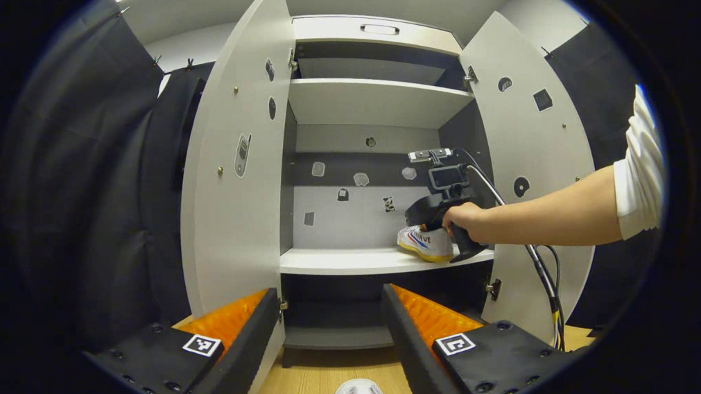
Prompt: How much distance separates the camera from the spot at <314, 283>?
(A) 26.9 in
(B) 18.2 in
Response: (A) 26.9 in

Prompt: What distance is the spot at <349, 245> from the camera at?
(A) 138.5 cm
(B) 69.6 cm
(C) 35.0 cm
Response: (B) 69.6 cm

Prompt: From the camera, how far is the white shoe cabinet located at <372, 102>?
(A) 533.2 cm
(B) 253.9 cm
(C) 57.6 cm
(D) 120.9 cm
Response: (C) 57.6 cm

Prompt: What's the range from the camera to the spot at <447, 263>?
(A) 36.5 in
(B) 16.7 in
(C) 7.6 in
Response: (B) 16.7 in

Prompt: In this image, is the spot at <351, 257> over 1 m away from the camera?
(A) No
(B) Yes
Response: (A) No

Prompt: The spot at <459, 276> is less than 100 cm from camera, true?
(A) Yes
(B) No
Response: (A) Yes

